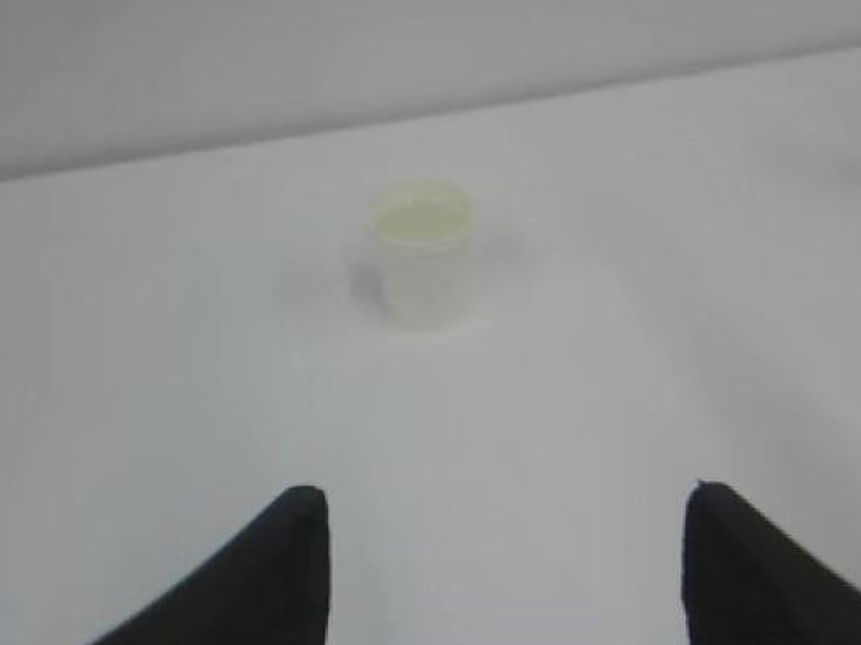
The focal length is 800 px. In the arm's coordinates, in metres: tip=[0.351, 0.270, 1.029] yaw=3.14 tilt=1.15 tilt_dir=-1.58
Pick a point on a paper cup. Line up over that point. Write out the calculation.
Paper cup: pixel (423, 252)
Spot straight below the gripper: below the image
Offset right in the image ~ -0.043 m
Offset up in the image ~ 0.311 m
Image right, in the arm's axes = (cos(yaw), sin(yaw)) = (cos(3.14), sin(3.14)) = (-1.000, 0.002)
Image up, in the arm's axes = (-sin(yaw), cos(yaw)) = (-0.002, -1.000)
Move = offset right * image right + offset up * image up = -0.043 * (-1.000, 0.002) + 0.311 * (-0.002, -1.000) = (0.042, -0.311) m
Goal = tip + move = (0.351, 0.270) + (0.042, -0.311) = (0.393, -0.041) m
Distance to move = sqrt(0.042**2 + (-0.311)**2) = 0.314 m
Lined up already (within 0.02 m)? 0.314 >= 0.02, so no
